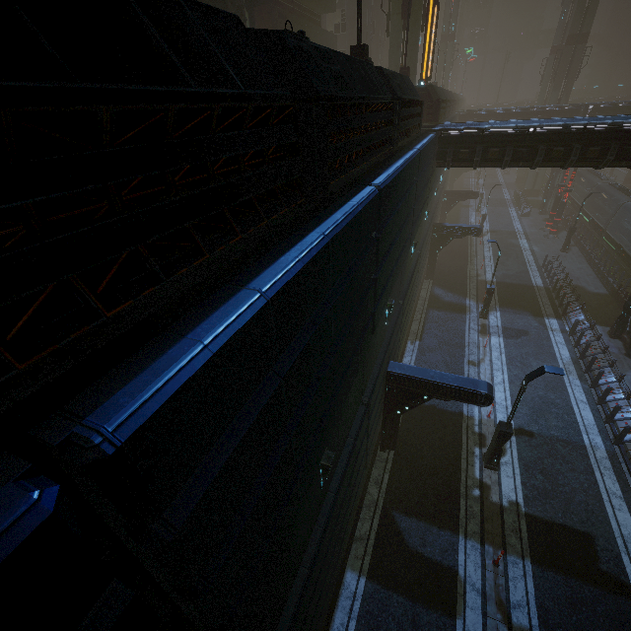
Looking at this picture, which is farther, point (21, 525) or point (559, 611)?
point (559, 611)

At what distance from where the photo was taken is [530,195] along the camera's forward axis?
159 ft

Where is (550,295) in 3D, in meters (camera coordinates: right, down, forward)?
(18.45, -1.59, 24.75)

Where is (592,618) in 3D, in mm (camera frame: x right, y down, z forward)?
(8273, 9069, 9438)

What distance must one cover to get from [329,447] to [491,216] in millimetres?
45358

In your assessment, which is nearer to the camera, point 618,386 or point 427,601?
point 427,601

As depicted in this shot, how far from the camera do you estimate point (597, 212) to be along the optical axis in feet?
111

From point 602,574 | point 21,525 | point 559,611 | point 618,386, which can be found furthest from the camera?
point 618,386

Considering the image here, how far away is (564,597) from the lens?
9.86 metres

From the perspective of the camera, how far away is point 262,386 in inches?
120

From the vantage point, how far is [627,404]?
14.9 metres

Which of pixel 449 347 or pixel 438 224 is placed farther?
pixel 438 224

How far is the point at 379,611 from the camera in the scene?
32.3ft

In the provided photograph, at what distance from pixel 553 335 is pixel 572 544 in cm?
1339

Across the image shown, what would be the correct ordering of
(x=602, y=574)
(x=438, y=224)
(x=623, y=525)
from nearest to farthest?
(x=602, y=574) < (x=623, y=525) < (x=438, y=224)

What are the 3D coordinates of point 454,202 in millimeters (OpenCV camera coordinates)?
(15367, -12523, 35000)

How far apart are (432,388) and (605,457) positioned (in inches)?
361

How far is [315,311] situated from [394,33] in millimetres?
28439

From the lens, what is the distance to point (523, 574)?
1041cm

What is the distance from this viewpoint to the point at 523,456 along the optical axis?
13.8 meters

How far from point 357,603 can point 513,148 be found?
19.6m

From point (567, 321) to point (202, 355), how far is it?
26356 mm

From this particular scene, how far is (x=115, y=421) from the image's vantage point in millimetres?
1611
